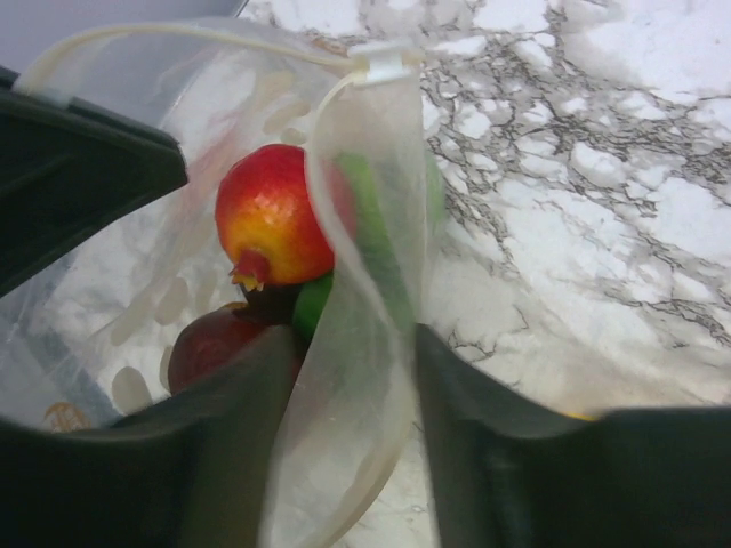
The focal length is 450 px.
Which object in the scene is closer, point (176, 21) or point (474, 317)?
point (474, 317)

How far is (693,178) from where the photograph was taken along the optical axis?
10.71 inches

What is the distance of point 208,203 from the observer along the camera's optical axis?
409mm

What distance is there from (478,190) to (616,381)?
0.501ft

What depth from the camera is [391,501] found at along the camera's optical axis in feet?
0.952

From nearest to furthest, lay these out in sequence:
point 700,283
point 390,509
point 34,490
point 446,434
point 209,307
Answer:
1. point 34,490
2. point 446,434
3. point 700,283
4. point 390,509
5. point 209,307

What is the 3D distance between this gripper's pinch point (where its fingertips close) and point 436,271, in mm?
178

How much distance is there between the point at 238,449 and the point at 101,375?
0.390 metres

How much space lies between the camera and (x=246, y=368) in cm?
10.5

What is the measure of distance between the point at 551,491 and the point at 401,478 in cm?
26.9

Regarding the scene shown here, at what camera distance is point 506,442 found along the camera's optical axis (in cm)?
5.3

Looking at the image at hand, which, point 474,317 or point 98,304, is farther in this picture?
point 98,304

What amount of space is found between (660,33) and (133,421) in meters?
0.378

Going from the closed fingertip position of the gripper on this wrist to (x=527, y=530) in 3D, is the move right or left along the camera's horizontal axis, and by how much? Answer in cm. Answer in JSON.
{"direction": "right", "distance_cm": 2.5}

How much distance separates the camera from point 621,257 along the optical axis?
276 millimetres

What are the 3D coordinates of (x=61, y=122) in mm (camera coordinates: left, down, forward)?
(82, -41, 118)

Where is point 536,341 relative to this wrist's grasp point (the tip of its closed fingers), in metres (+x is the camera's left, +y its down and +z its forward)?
(-0.112, 0.022, 0.133)

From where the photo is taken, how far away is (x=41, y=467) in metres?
0.041

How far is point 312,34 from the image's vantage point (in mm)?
415

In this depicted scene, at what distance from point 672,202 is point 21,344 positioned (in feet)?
1.939

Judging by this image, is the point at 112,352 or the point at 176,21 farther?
the point at 176,21

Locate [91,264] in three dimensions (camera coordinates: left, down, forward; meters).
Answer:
(0.280, -0.012, 0.450)

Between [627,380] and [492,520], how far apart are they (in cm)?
23.9

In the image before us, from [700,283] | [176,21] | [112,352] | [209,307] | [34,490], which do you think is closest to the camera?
[34,490]

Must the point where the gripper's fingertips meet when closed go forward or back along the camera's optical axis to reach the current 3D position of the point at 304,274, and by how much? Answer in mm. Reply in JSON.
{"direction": "forward", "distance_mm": 68}

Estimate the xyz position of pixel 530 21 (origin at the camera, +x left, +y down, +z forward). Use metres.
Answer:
(-0.123, -0.195, 0.338)

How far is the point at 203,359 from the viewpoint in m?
0.219
